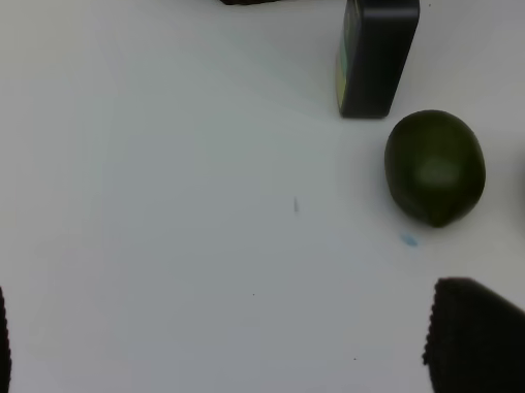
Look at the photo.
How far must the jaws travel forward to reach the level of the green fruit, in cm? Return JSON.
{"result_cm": 23.6}
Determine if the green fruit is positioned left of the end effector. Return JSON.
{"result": false}
